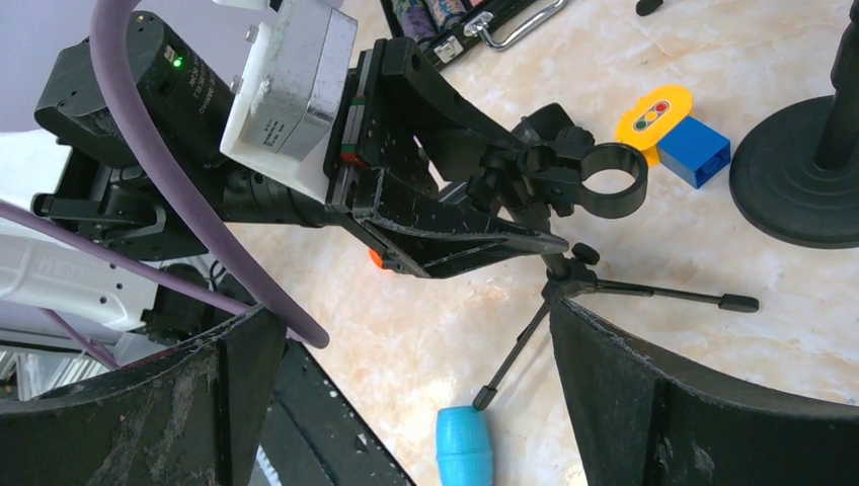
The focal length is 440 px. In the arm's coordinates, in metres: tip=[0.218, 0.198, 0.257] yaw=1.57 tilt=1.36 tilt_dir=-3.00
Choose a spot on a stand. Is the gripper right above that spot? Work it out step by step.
Stand: at (794, 167)
Going straight down, the gripper lands at: (593, 389)
Error right in the image ≈ 0.162 m
Error up in the image ≈ 0.130 m
Image right, in the arm's axes = (cos(yaw), sin(yaw)) = (cos(1.57), sin(1.57)) = (0.001, 1.000)
Image up, in the arm's axes = (-sin(yaw), cos(yaw)) = (-1.000, 0.001)
Move = error right × image right + error up × image up = 0.162 × (0.001, 1.000) + 0.130 × (-1.000, 0.001) = (-0.130, 0.162) m
Goal = tip + move = (0.218, 0.198) + (-0.130, 0.162) = (0.088, 0.360) m
Distance to move = √((-0.130)² + 0.162²) = 0.208 m
Lined up (within 0.02 m)? 0.208 ≥ 0.02, so no
